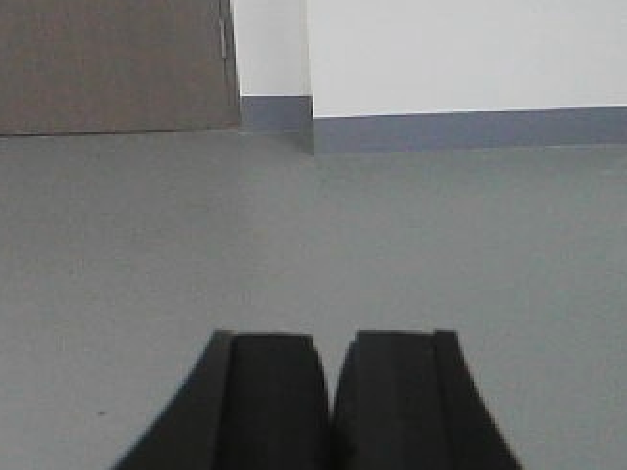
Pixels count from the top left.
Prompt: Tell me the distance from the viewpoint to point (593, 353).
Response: 170.9 centimeters

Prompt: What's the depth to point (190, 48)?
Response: 279.0 centimeters

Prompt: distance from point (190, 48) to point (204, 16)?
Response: 10.8 centimeters

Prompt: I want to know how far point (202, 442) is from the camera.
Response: 10.2 centimeters

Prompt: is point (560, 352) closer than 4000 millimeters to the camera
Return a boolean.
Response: True

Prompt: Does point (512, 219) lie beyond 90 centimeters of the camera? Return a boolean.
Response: True

